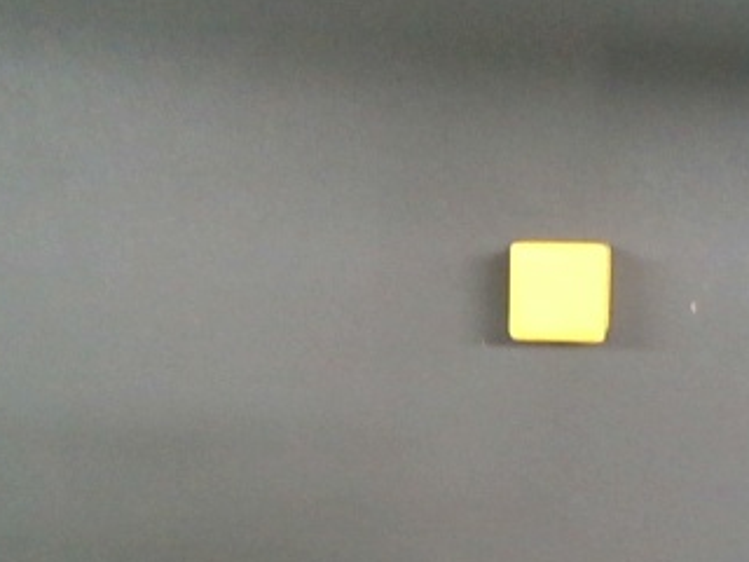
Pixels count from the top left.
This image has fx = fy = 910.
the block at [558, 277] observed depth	472 millimetres
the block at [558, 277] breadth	51 millimetres
